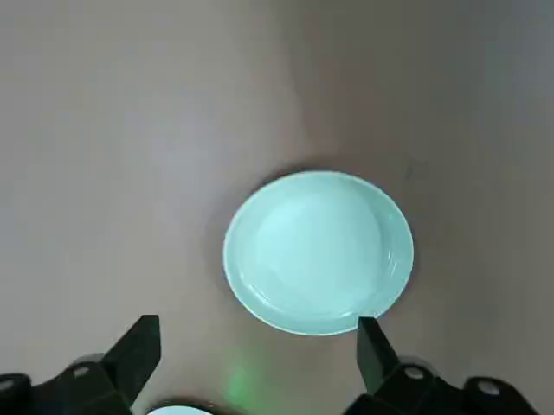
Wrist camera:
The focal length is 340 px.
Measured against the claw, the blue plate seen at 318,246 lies right.
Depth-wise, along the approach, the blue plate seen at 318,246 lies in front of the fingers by 8.0in.
